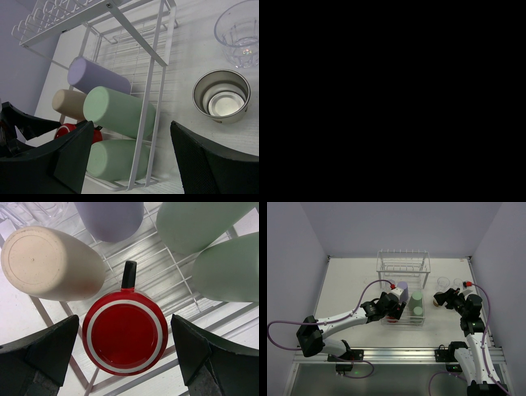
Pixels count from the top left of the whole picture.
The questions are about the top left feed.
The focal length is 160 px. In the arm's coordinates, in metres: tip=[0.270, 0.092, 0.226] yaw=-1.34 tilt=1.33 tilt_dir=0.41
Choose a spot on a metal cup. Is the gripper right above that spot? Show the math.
Metal cup: at (221, 97)
Spot straight below the gripper: (197, 142)
Offset right in the image ≈ 0.060 m
Offset up in the image ≈ 0.080 m
Image right, in the arm's axes = (cos(yaw), sin(yaw)) = (cos(-1.34), sin(-1.34)) = (0.229, -0.973)
Image up, in the arm's axes = (-sin(yaw), cos(yaw)) = (0.973, 0.229)
Move = offset right × image right + offset up × image up = 0.060 × (0.229, -0.973) + 0.080 × (0.973, 0.229) = (0.092, -0.040) m
Goal = tip + move = (0.270, 0.092) + (0.092, -0.040) = (0.362, 0.052) m
Length of the move = √(0.092² + (-0.040)²) = 0.100 m
Lined up (within 0.02 m)? 0.100 ≥ 0.02, so no
